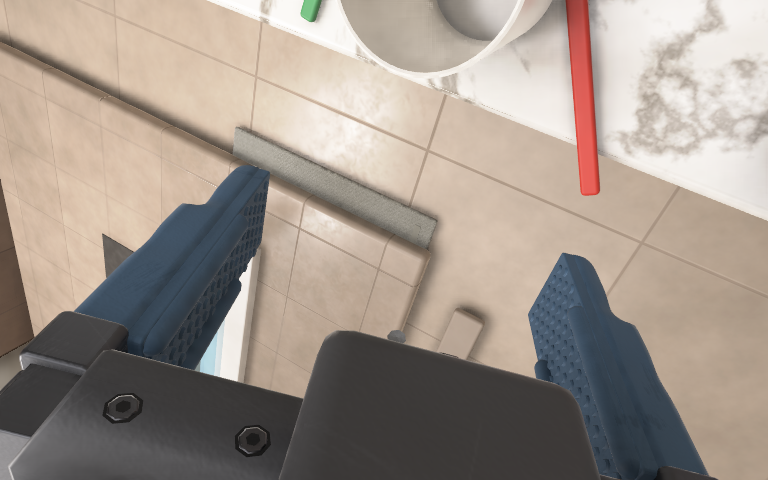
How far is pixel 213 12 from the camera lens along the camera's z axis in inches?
57.46

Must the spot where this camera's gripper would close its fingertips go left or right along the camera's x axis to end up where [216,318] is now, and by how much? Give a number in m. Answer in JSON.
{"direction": "left", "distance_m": 0.051}

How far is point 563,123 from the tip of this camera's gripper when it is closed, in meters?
0.205

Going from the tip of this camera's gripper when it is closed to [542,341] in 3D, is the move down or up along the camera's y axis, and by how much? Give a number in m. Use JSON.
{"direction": "down", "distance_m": 0.029}

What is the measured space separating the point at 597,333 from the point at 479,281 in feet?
4.412

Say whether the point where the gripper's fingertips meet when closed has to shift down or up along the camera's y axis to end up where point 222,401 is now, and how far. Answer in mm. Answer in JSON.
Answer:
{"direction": "down", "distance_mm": 21}

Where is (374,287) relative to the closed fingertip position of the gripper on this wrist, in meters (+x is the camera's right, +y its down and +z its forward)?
(-0.038, 0.150, 1.371)

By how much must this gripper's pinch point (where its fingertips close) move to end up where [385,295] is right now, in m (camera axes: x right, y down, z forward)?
(-0.003, 0.174, 1.364)

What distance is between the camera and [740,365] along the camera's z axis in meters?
1.210

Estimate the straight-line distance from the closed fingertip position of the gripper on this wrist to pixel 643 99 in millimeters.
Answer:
215

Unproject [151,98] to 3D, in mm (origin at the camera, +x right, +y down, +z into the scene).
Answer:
(-837, -510, 1723)

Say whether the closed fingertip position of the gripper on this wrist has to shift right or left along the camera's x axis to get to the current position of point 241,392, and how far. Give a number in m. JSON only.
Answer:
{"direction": "left", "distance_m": 0.028}

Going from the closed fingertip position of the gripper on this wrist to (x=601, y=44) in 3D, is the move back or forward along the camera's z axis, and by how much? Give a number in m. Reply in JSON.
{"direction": "forward", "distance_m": 0.127}

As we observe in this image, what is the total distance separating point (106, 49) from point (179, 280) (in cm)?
200.4

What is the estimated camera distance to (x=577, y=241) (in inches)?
49.64

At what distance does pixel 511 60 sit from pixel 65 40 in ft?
6.746

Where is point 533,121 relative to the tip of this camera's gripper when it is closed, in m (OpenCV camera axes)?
(0.093, -0.082, 0.163)

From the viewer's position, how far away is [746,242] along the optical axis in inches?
42.98

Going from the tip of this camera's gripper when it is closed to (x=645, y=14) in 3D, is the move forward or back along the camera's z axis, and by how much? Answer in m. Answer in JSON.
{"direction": "forward", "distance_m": 0.112}

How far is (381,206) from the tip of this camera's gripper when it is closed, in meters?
1.304
